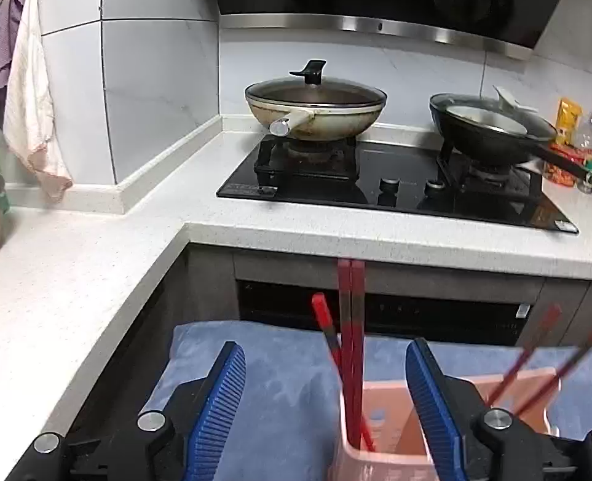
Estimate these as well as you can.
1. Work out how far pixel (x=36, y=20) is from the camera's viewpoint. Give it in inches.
18.7 in
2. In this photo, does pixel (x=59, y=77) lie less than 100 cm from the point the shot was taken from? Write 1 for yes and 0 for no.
1
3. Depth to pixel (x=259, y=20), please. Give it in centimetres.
92.1 cm
